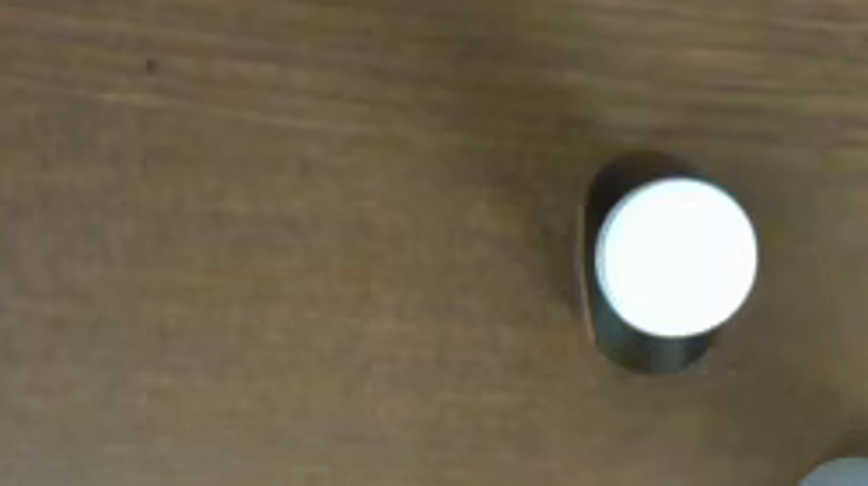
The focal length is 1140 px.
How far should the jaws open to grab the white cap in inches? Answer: 1.2 inches
